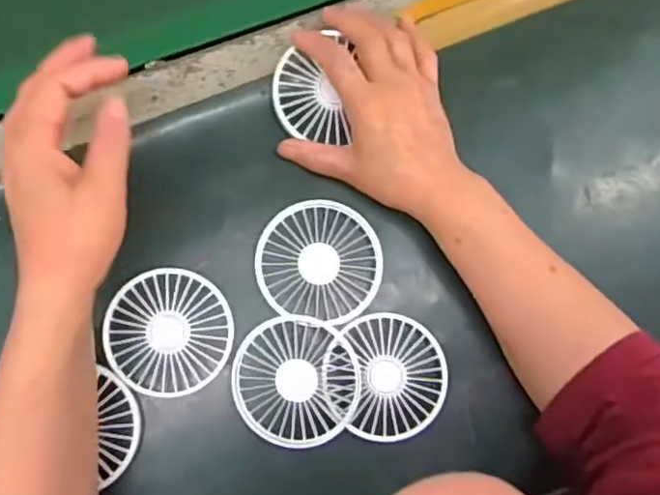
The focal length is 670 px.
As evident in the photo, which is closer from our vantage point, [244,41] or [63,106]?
[63,106]

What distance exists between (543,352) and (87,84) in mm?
330

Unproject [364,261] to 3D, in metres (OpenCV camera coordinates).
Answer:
(0.025, 0.010, 0.484)

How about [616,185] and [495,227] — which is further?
[616,185]

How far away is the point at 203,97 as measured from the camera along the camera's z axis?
1.620 feet

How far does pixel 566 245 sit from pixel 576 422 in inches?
6.26

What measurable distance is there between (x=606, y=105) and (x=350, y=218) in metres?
0.222

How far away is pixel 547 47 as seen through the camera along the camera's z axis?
1.695ft

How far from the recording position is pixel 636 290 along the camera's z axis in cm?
52.0

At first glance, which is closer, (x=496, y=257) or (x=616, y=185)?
(x=496, y=257)

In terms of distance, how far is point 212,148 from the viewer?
48.3 cm

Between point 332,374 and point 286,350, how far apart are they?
0.036 metres

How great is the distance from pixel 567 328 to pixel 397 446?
141 millimetres

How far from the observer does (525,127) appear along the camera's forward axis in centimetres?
53.2

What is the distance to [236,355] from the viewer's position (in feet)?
1.541

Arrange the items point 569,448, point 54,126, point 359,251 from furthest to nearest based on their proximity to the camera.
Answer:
point 359,251
point 569,448
point 54,126

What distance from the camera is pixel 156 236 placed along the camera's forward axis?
47.4cm

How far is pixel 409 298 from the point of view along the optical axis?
1.618ft

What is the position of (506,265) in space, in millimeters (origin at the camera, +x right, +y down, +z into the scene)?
(117, 12, 444)

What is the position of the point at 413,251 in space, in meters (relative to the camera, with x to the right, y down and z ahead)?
(0.061, 0.003, 0.491)

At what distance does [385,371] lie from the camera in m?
0.467

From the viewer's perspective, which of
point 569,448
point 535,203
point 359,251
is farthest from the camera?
point 535,203

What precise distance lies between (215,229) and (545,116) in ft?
0.892
